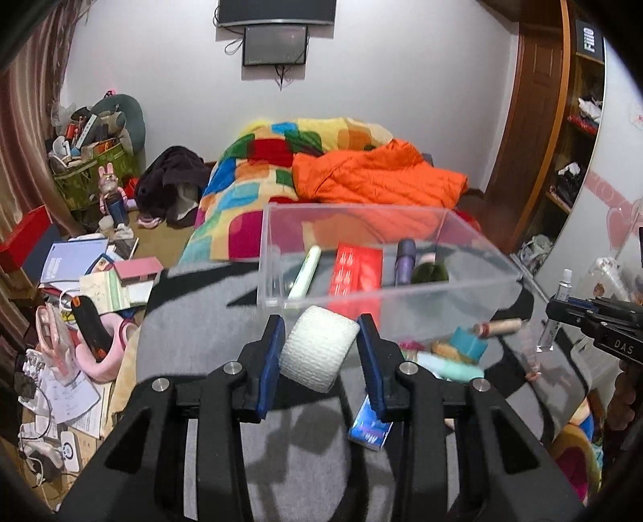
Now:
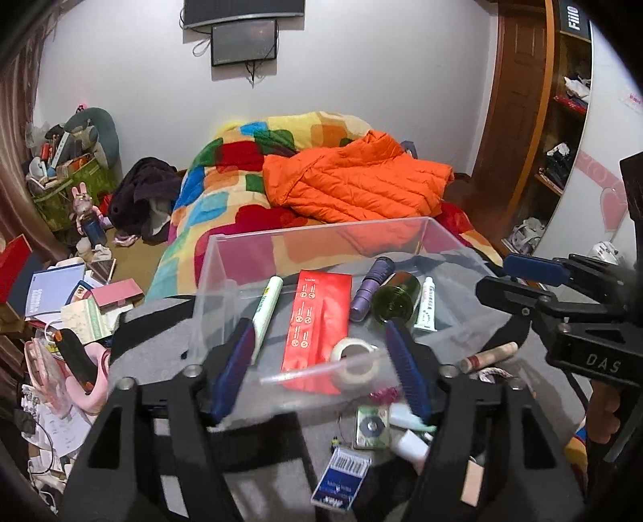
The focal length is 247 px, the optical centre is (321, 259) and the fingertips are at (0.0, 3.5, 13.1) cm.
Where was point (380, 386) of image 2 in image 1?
[409, 335]
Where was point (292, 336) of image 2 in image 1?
[333, 292]
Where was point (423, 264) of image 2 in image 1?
[441, 252]
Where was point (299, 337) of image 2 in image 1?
[339, 292]
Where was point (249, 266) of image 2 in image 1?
[294, 235]
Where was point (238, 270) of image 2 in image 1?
[283, 239]
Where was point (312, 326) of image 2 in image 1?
[350, 284]
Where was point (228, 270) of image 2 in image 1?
[275, 237]
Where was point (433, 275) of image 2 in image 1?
[450, 261]
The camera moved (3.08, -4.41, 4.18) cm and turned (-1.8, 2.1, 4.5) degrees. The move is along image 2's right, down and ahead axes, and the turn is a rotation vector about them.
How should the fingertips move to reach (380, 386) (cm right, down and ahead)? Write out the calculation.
Match in image 1: (409, 335)
Lens distortion: too large to triangulate
Depth by eye ~ 17.5 cm
Right of the camera ~ 4.7 cm
Down from the camera ~ 10.1 cm
Offset = (right, down, depth) - fingertips = (4.7, 10.1, 17.5) - (0.0, 3.5, 13.1) = (4.7, 6.6, 4.4) cm
Between the fingers? no
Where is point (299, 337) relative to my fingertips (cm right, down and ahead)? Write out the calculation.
Match in image 1: (339, 292)
Lens distortion: small
With the camera's turn undone = (339, 292) rotated by (1.8, -2.1, -4.5) degrees = (332, 283)
Parallax in y = 283 - 337 = -54 px
Pixels from centre = 283 - 259 = 24 px
Depth = (focal length * move down - pixels from centre * move ahead) / parallax = (247 * (-4.41) - 24 * 4.18) / (-54) = (-1089.27 - 100.32) / (-54) = -1189.59 / (-54) = 22.0 cm
Right of the camera ~ -2.0 cm
Down from the camera ~ 7.2 cm
Offset = (right, down, depth) - fingertips = (-2.0, 7.2, 22.0) - (0.0, 3.5, 13.1) = (-2.0, 3.7, 8.9) cm
Between the fingers? no
